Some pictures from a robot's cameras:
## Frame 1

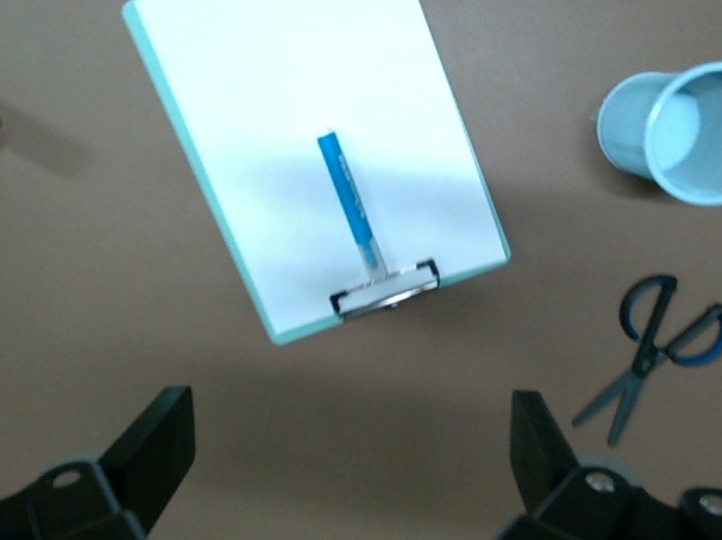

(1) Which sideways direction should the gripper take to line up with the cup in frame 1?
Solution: right
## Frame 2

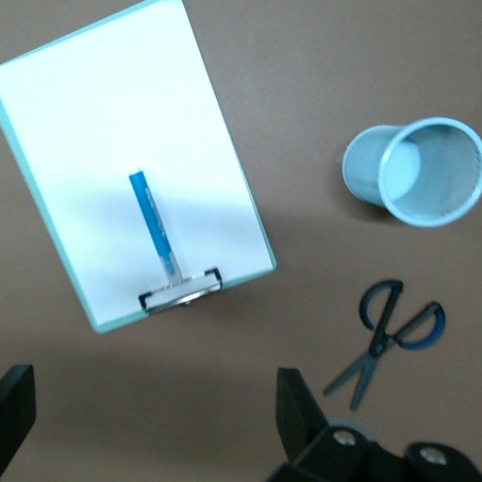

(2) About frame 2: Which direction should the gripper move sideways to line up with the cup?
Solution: right
